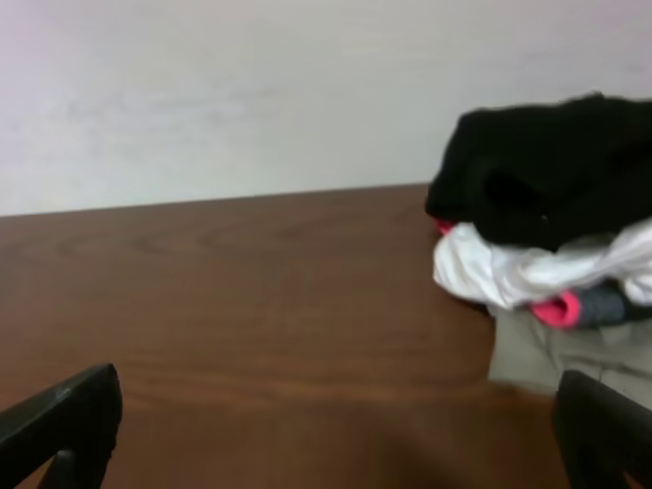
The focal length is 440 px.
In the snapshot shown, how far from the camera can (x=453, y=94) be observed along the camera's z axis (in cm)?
52.7

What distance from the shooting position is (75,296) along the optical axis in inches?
19.23

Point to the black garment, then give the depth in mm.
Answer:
[587, 155], 293 mm

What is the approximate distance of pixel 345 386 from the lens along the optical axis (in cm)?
33.4

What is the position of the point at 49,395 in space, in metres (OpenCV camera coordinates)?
(-0.048, 0.026, 0.077)

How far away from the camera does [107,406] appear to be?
0.092 metres

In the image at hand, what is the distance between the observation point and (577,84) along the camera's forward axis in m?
0.503

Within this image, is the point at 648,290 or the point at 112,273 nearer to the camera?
the point at 648,290

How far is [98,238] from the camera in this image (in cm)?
59.7

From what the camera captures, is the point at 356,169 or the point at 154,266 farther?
the point at 356,169

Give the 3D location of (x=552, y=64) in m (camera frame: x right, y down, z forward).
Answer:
(0.260, -0.207, 0.495)

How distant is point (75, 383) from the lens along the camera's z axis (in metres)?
0.082

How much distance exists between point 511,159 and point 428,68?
251 mm

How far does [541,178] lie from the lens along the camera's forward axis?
29.0 centimetres

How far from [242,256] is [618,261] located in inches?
14.43

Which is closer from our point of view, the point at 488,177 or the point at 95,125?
the point at 488,177

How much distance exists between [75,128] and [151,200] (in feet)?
0.451

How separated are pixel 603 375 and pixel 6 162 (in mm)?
783
